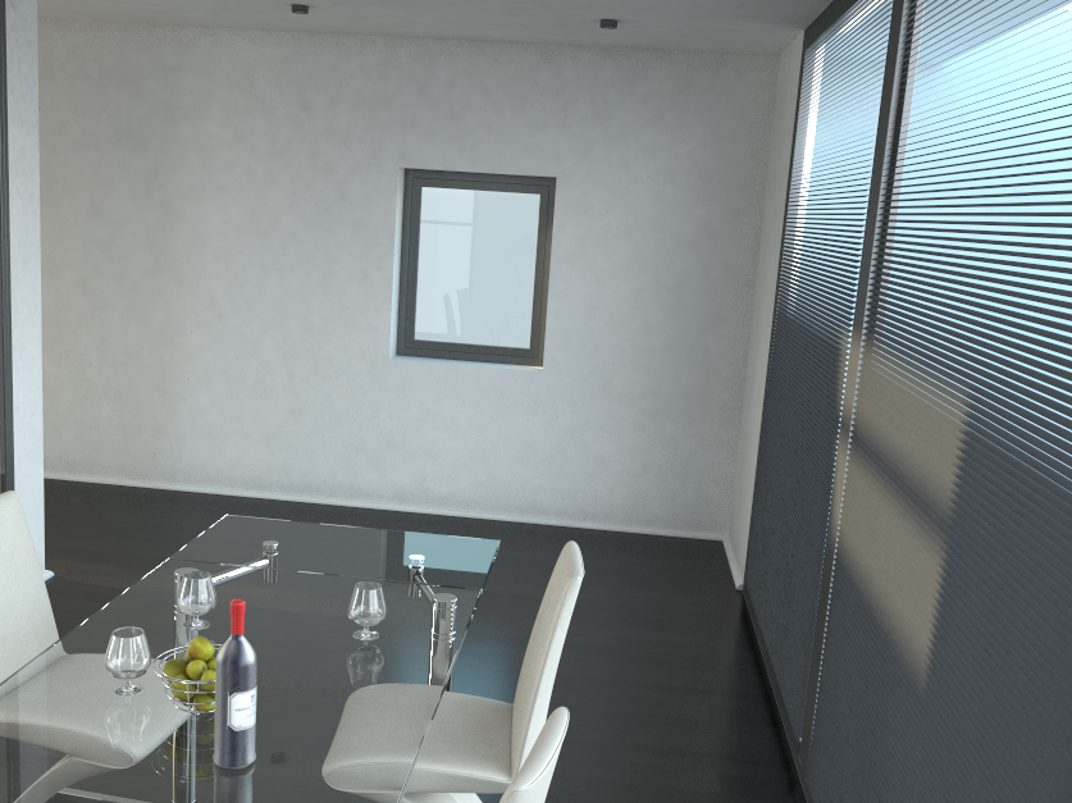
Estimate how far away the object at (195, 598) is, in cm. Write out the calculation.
Edges: (195, 568), (195, 630)
Physical size ≈ 15.5 cm
Size in pixels = 630 - 568 = 62 px
Focal length ≈ 1140 px
Depth = focal length × physical size / size in pixels = 1140 × 15.5 / 62 = 285.0 cm
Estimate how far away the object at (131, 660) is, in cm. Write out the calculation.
Edges: (128, 626), (128, 695)
Physical size ≈ 15.1 cm
Size in pixels = 695 - 626 = 69 px
Depth = focal length × physical size / size in pixels = 1140 × 15.1 / 69 = 249.5 cm
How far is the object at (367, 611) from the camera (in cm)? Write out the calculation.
Edges: (367, 581), (367, 641)
Physical size ≈ 15.2 cm
Size in pixels = 641 - 581 = 60 px
Depth = focal length × physical size / size in pixels = 1140 × 15.2 / 60 = 288.8 cm
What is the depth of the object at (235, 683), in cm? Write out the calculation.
Edges: (237, 599), (234, 769)
Physical size ≈ 32.4 cm
Size in pixels = √((237 - 234)² + (769 - 599)²) = 170 px
Depth = focal length × physical size / size in pixels = 1140 × 32.4 / 170 = 217.3 cm
